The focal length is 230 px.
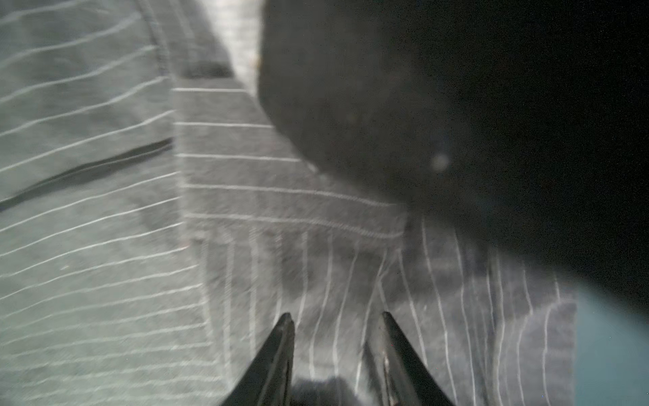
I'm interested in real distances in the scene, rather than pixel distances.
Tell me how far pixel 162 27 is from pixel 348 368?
0.593ft

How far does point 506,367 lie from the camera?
4.59 inches

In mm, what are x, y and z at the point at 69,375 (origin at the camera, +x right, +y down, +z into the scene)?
(-184, 119, 163)

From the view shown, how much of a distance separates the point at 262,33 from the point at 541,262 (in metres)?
0.147

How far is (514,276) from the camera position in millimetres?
102

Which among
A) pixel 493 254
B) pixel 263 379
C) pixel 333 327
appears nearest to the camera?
pixel 263 379

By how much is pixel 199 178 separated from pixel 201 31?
0.057m

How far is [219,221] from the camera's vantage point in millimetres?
113

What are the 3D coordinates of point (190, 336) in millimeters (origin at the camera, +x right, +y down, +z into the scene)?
(-83, 80, 140)

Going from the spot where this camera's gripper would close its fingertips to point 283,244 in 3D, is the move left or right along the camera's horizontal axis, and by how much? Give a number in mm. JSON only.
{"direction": "left", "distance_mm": 20}

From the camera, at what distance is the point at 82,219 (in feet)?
0.393

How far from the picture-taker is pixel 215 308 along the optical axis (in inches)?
5.15

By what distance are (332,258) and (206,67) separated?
97 millimetres

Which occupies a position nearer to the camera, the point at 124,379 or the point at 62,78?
the point at 62,78

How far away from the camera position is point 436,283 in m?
0.109

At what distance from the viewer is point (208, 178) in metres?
0.107

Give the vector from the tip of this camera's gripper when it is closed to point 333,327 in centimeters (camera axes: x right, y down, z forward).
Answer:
(0.5, 1.6, 3.1)

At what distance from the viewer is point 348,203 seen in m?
0.104

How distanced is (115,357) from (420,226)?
0.687 ft

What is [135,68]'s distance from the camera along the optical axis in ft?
0.320

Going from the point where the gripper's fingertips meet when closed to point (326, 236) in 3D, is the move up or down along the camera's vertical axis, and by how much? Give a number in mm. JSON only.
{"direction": "up", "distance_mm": 33}

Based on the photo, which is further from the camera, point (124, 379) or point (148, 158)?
point (124, 379)

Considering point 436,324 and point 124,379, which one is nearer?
point 436,324

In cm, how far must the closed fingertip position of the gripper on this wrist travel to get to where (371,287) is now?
3.2

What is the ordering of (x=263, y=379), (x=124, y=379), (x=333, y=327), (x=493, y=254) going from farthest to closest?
(x=124, y=379), (x=333, y=327), (x=493, y=254), (x=263, y=379)

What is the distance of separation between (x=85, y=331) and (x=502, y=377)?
9.86 inches

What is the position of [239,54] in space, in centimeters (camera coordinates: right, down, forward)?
(-3.5, -5.4, 9.2)
